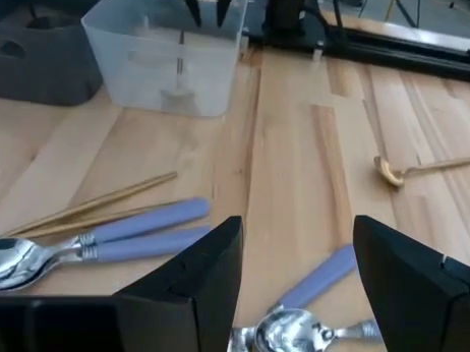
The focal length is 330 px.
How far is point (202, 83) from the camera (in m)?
0.316
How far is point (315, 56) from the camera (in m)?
0.470
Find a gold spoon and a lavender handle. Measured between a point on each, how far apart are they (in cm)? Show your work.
Gold spoon: at (393, 175), depth ≈ 32.5 cm
Lavender handle: at (171, 215), depth ≈ 25.6 cm
Gap across the image ≈ 20.1 cm
Depth gap = 32.5 - 25.6 = 6.9 cm
Total distance = √(gap across the image² + depth gap²) = √(20.1² + 6.9²) = 21.3 cm
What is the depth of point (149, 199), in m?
0.269
